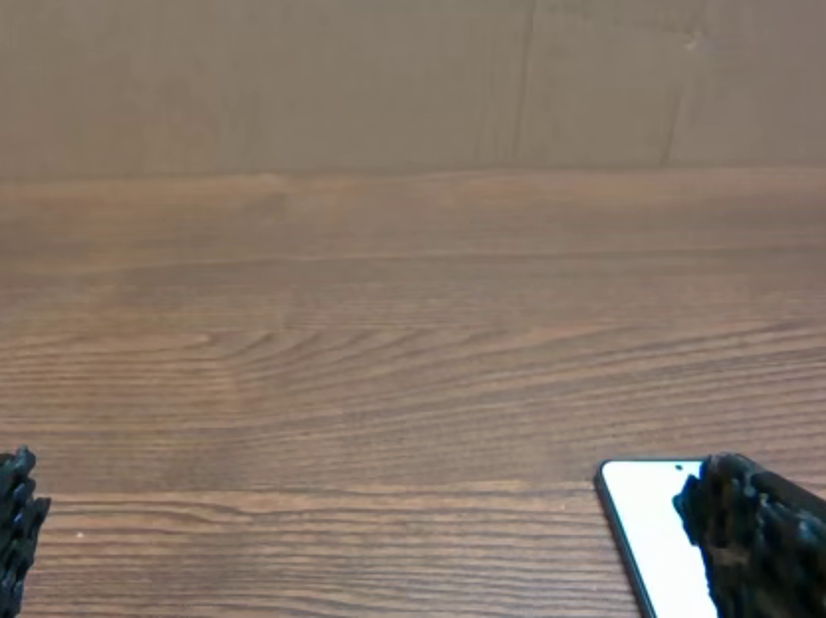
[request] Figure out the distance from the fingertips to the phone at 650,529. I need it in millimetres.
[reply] Something like 236 millimetres.
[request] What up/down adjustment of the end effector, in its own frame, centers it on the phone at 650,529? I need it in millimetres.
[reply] Move 151 millimetres down.
